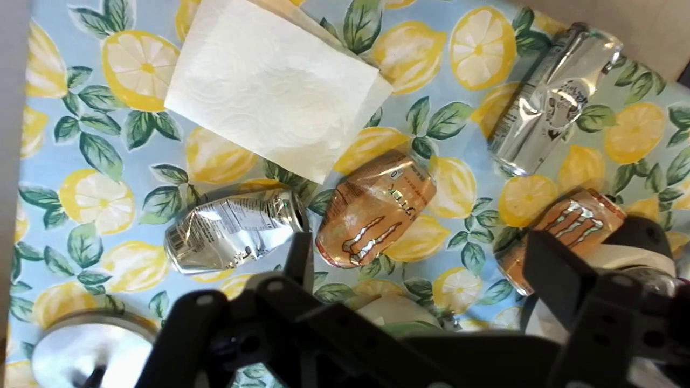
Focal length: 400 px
How much length does the dented brown can @ (375, 210) have in inches?
=> 5.6 inches
What's the distance to the white paper towel @ (275, 92) from the camera position in inches?
=> 15.9 inches
Please work out how wide the dented brown can @ (375, 210) is. Measure in inches.
=> 3.5 inches
